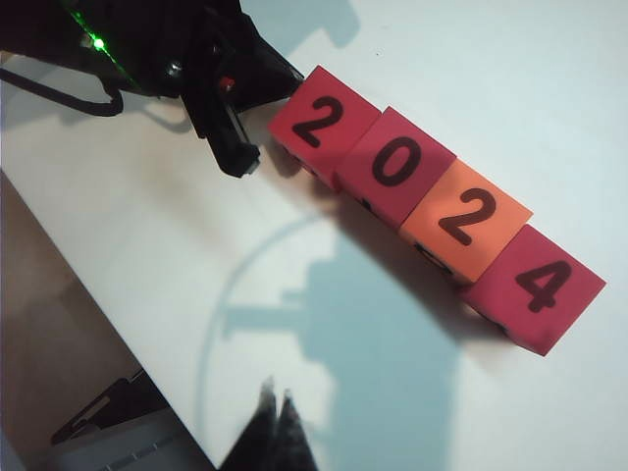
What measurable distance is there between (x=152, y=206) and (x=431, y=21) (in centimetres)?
24.0

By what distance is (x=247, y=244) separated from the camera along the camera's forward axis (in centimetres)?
31.5

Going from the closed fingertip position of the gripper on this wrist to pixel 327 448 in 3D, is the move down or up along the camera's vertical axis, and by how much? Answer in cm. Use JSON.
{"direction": "down", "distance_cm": 10.2}

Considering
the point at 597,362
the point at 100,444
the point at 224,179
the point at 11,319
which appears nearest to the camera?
the point at 597,362

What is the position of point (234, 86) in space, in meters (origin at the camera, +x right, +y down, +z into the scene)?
(-0.049, -0.085, 0.258)

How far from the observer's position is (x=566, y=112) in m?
0.292

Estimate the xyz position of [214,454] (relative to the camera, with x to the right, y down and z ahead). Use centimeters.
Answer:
(-7.0, 14.8, 30.0)

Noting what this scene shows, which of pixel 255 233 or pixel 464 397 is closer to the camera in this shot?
pixel 464 397

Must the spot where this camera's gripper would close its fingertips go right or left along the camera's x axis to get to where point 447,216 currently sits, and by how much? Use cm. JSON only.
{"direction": "right", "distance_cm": 8.0}

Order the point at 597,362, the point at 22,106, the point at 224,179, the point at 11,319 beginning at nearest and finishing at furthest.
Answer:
the point at 597,362
the point at 224,179
the point at 22,106
the point at 11,319

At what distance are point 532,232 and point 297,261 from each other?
0.147 meters

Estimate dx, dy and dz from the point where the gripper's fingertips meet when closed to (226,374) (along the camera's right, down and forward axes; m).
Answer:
(-0.055, 0.059, 0.210)

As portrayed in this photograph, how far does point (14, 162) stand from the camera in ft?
1.160

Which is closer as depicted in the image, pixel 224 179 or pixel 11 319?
pixel 224 179

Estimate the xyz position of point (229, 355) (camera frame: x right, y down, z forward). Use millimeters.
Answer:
(-62, 84, 307)

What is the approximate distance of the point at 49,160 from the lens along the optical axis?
34.9cm

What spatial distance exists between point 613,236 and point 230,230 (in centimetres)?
25.0

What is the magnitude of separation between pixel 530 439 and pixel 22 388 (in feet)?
4.282

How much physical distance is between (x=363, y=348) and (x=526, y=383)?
0.101 m

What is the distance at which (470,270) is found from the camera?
0.792 ft

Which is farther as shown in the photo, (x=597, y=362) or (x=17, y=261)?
(x=17, y=261)

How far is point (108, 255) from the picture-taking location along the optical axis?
1.086 feet

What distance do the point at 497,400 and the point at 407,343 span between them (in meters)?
0.063

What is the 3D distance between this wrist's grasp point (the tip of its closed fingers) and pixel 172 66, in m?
0.169

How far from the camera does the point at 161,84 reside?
20.8 centimetres

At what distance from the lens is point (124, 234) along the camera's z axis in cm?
33.1

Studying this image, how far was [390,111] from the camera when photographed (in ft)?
0.852
